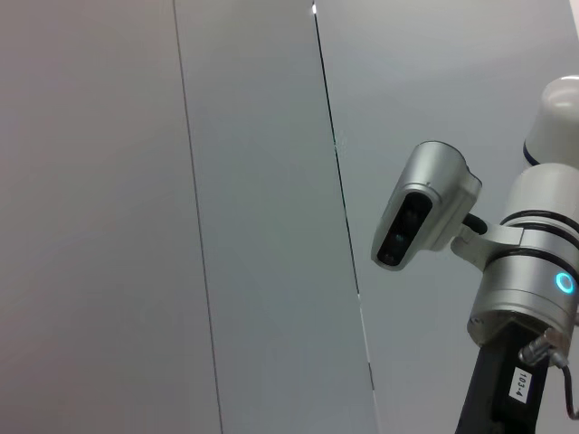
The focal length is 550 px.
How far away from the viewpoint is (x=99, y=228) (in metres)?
0.53

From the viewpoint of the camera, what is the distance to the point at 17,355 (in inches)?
17.43

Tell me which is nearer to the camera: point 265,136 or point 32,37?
point 32,37

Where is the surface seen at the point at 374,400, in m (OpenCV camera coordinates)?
(0.154, 0.311, 0.946)

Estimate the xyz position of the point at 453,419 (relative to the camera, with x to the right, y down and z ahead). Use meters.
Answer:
(0.270, 0.318, 0.883)

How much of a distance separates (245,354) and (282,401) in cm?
9.8

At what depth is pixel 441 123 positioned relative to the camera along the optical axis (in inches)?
34.40

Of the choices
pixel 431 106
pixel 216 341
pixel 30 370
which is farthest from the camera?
pixel 431 106

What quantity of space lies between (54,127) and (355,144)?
1.797 feet

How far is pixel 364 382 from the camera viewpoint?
36.11 inches

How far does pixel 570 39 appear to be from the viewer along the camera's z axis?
0.79 m

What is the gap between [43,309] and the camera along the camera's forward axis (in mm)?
469

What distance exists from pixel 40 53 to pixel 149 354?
0.31 metres

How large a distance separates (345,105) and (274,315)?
1.330 ft

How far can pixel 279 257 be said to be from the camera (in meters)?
0.78

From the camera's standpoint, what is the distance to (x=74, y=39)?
0.55 m

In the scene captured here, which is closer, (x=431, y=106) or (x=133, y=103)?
(x=133, y=103)

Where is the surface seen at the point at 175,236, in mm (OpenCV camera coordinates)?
(-121, 19, 618)

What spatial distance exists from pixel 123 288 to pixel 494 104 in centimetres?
60.9

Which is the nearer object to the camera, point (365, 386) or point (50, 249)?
point (50, 249)

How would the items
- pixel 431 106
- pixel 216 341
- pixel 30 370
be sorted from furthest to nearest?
pixel 431 106
pixel 216 341
pixel 30 370

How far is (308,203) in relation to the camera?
873mm

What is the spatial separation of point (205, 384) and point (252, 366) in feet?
0.30
